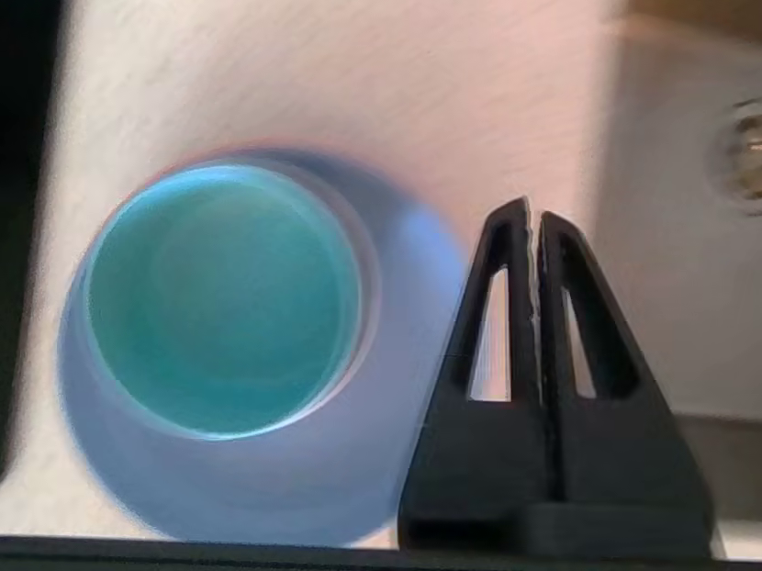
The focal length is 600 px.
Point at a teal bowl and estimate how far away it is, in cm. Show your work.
Location: (225, 285)
Edge pixels: (185, 170), (268, 430)
Span in the image = √((268 − 185)² + (430 − 170)²) = 273 px
Actual span ≈ 13.4 cm
Depth = focal length × actual span / span in the image = 600 × 13.4 / 273 = 29.5 cm
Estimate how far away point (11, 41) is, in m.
0.301
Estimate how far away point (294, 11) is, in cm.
33.0
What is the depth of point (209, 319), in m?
0.316
